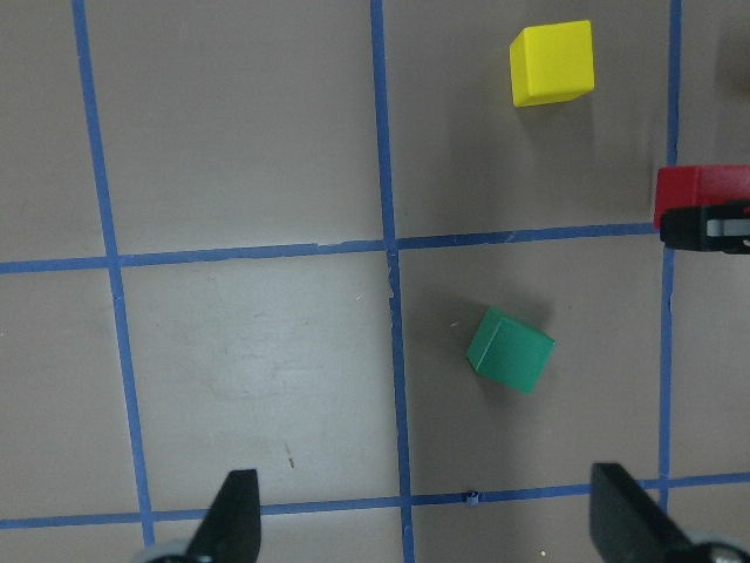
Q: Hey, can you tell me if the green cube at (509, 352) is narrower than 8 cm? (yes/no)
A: Yes
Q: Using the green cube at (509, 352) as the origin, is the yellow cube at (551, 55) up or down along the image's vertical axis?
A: Up
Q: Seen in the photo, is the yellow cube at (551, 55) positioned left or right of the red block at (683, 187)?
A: Left
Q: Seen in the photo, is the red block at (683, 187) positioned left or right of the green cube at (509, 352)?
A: Right
